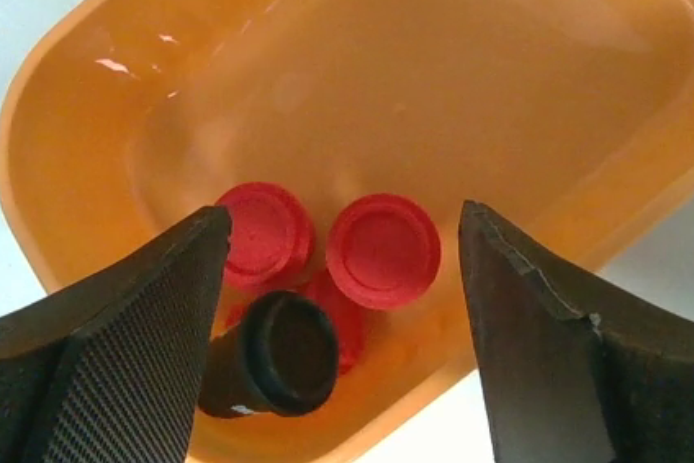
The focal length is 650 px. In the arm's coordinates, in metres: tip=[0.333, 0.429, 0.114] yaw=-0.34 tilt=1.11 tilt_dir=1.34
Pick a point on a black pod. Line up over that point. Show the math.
Black pod: at (275, 362)
Going straight down, the gripper lands at: (363, 241)
Error right in the picture ≈ -0.021 m
Error up in the picture ≈ -0.035 m
Picture right, in the arm's axes = (cos(yaw), sin(yaw)) = (cos(-0.34), sin(-0.34)) = (0.943, -0.333)
Picture up, in the arm's axes = (-sin(yaw), cos(yaw)) = (0.333, 0.943)
Move = error right × picture right + error up × picture up = -0.021 × (0.943, -0.333) + (-0.035) × (0.333, 0.943) = (-0.031, -0.026) m
Target = tip + move = (0.333, 0.429) + (-0.031, -0.026) = (0.302, 0.403) m
Distance to move = √((-0.031)² + (-0.026)²) = 0.040 m
Lined up already (within 0.02 m)? 0.040 ≥ 0.02, so no
